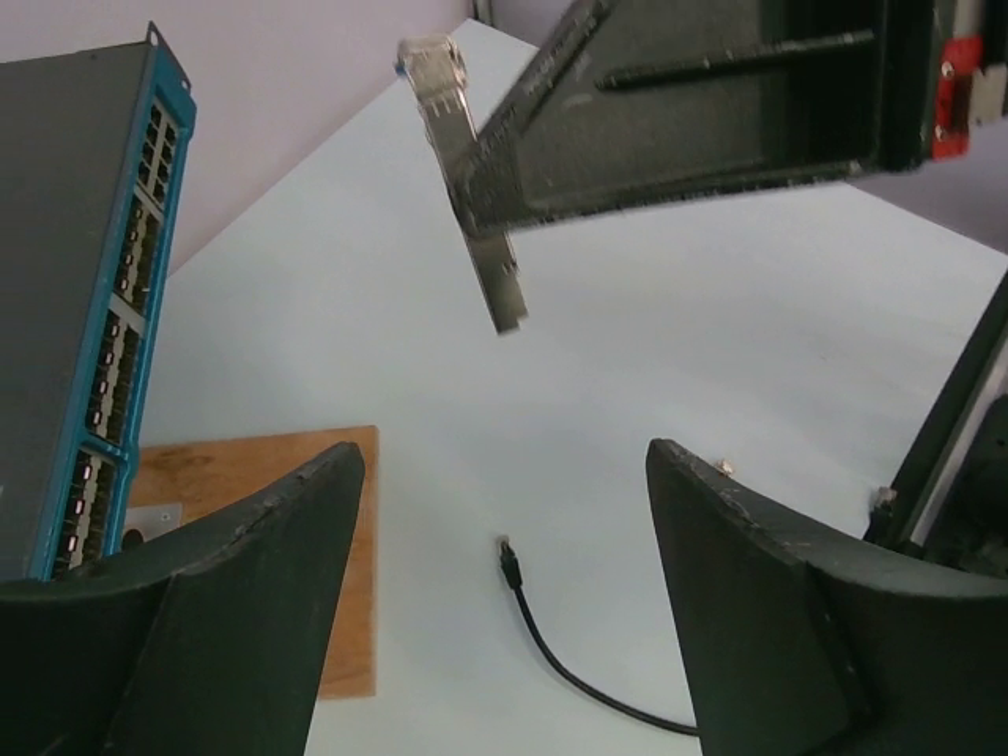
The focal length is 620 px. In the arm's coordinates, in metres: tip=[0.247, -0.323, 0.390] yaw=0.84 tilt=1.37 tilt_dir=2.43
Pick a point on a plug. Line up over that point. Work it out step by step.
Plug: at (507, 555)
Spot straight below the gripper: (544, 630)
Error right in the image ≈ -0.027 m
Error up in the image ≈ 0.056 m
Image right, in the arm's axes = (cos(yaw), sin(yaw)) = (cos(0.84), sin(0.84)) = (0.667, 0.745)
Image up, in the arm's axes = (-sin(yaw), cos(yaw)) = (-0.745, 0.667)
Move = error right × image right + error up × image up = -0.027 × (0.667, 0.745) + 0.056 × (-0.745, 0.667) = (-0.060, 0.017) m
New position = tip + move = (0.247, -0.323) + (-0.060, 0.017) = (0.187, -0.306) m
Distance to move = √((-0.060)² + 0.017²) = 0.062 m
Lined up to begin with (within 0.02 m)? 0.062 ≥ 0.02, so no
